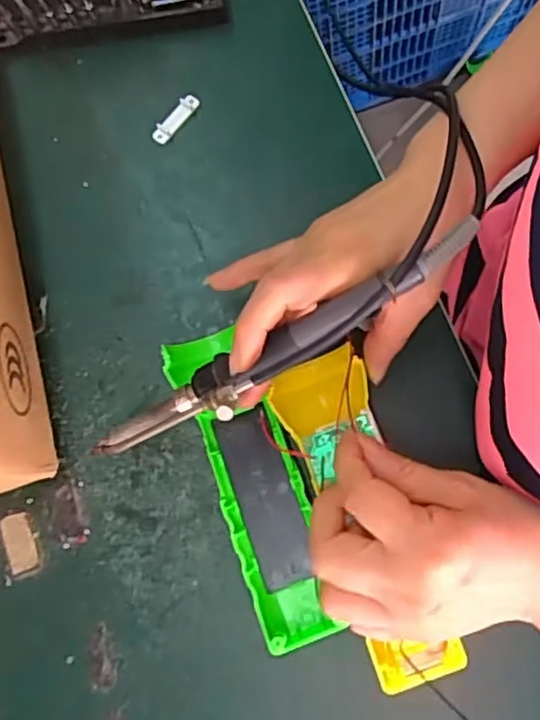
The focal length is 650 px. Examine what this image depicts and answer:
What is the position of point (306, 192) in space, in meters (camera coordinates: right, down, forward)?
(0.023, -0.104, 0.386)

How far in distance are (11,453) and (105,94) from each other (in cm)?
23.3

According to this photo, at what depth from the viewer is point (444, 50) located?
1.063m

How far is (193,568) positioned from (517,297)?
220 millimetres

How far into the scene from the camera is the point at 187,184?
1.290 ft

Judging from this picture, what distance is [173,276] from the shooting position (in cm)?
38.5

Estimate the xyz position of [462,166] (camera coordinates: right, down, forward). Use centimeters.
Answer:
(9.4, -9.5, 30.0)

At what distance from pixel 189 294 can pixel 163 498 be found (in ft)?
0.372

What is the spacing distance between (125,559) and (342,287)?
191mm

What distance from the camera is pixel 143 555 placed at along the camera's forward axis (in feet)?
1.192

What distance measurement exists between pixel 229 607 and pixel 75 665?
0.082m

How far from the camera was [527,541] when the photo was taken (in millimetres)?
276

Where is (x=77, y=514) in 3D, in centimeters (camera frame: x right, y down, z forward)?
(-10.1, 8.0, 36.9)

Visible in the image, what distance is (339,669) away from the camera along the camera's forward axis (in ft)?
1.132

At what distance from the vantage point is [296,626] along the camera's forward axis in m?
0.348

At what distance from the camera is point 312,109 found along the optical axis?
390mm

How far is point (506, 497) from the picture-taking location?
285mm
